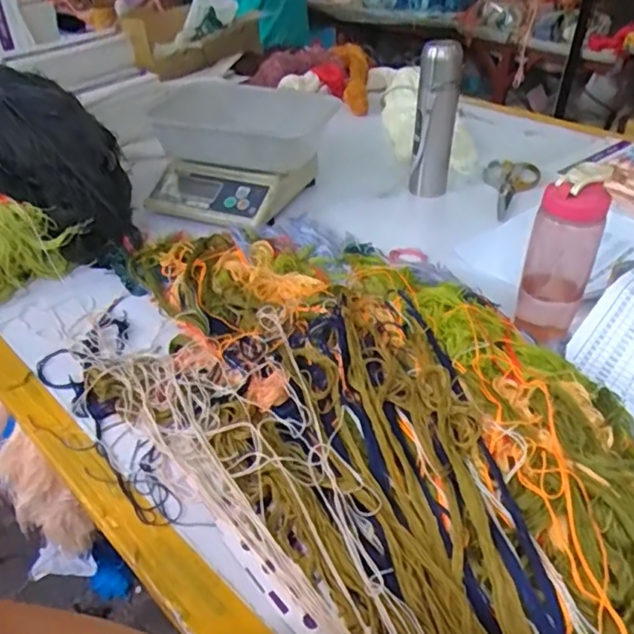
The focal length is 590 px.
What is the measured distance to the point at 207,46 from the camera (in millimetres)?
1447

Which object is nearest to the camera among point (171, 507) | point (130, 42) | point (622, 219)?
point (171, 507)

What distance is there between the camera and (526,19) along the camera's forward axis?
227.0 centimetres

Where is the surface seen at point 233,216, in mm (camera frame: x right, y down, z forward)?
(-124, -148, 877)

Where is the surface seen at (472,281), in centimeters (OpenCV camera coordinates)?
(18.1, -4.1, 69.2)

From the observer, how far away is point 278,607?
43.3 cm

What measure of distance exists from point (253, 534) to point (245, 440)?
0.082m

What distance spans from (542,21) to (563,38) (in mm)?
105

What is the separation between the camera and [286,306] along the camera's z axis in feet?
2.064

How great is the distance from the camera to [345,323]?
582 millimetres

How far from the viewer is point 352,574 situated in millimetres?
440

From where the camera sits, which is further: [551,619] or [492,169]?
[492,169]

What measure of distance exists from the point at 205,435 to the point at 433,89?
0.633 metres

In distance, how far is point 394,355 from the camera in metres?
0.556

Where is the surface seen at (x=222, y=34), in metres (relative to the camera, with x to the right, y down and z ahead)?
(-0.234, -0.701, 1.472)

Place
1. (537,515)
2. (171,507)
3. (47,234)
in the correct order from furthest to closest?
1. (47,234)
2. (171,507)
3. (537,515)

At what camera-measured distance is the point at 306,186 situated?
97.0 cm

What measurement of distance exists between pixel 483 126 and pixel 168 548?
41.64 inches

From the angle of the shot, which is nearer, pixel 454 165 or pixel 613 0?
pixel 454 165

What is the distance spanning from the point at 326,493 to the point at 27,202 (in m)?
0.527

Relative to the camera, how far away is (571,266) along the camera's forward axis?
2.102 feet

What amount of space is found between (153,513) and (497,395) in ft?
1.009

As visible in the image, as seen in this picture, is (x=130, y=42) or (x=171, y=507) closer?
(x=171, y=507)
